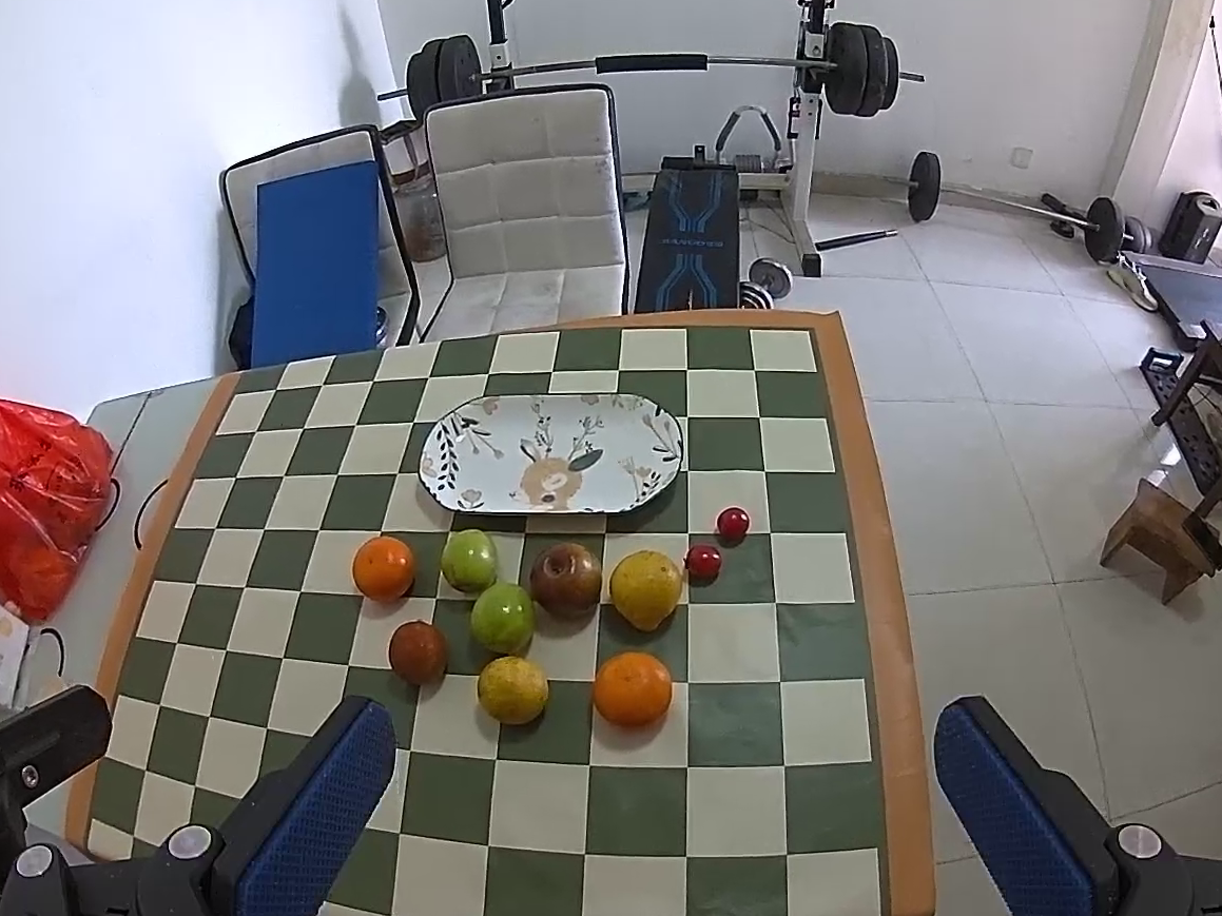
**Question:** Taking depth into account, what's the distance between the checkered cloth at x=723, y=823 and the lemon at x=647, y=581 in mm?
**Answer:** 214 mm

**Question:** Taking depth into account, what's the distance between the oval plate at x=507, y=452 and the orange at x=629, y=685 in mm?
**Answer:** 307 mm

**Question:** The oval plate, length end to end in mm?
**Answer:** 282 mm

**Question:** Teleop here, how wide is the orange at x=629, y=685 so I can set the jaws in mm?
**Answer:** 64 mm

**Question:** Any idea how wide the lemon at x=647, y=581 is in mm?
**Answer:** 65 mm

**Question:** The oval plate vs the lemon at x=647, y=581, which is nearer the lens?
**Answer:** the lemon

